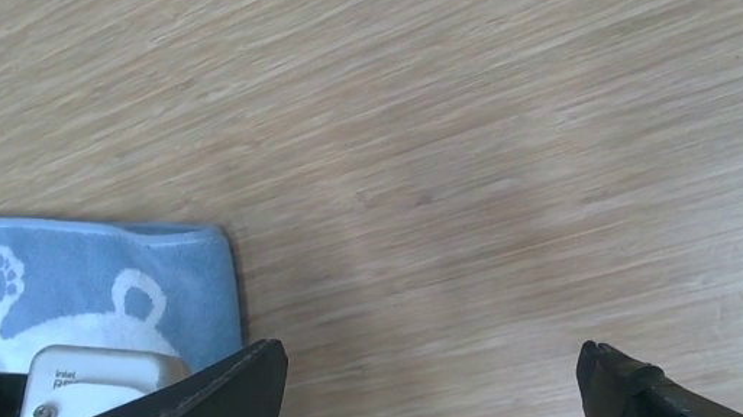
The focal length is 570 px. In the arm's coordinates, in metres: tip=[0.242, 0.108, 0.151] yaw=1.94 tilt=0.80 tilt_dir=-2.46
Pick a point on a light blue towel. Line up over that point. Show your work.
Light blue towel: at (149, 287)
Spot straight below the gripper: (517, 295)
Gap right in the picture ≈ -0.208 m
Gap up in the picture ≈ -0.003 m
Picture right, in the arm's axes = (cos(yaw), sin(yaw)) = (cos(1.94), sin(1.94)) = (-0.361, 0.933)
Picture up, in the arm's axes = (-sin(yaw), cos(yaw)) = (-0.933, -0.361)
Move = gap right × picture right + gap up × picture up = -0.208 × (-0.361, 0.933) + (-0.003) × (-0.933, -0.361) = (0.078, -0.193) m
New position = tip + move = (0.242, 0.108) + (0.078, -0.193) = (0.320, -0.085) m
Distance to move = √(0.078² + (-0.193)²) = 0.208 m
Lined up already (within 0.02 m)? 0.208 ≥ 0.02, so no
